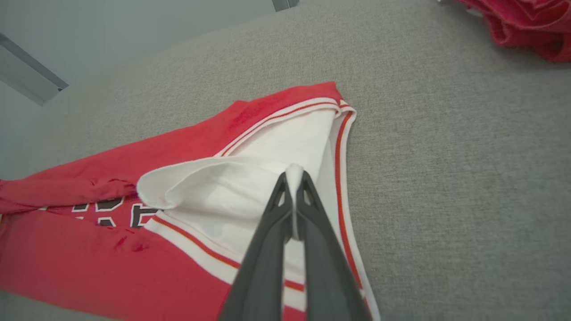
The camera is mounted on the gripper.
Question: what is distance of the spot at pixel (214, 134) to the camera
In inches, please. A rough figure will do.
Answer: 8 inches or so.

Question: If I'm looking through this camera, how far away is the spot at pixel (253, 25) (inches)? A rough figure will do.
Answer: Depth: 12 inches.

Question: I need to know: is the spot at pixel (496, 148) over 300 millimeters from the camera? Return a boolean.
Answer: false

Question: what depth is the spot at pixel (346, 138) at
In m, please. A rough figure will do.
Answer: 0.16 meters.

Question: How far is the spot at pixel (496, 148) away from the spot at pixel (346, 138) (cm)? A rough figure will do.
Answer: Straight line: 9 centimeters.

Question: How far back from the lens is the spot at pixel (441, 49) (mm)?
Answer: The spot at pixel (441, 49) sits about 184 millimeters away.

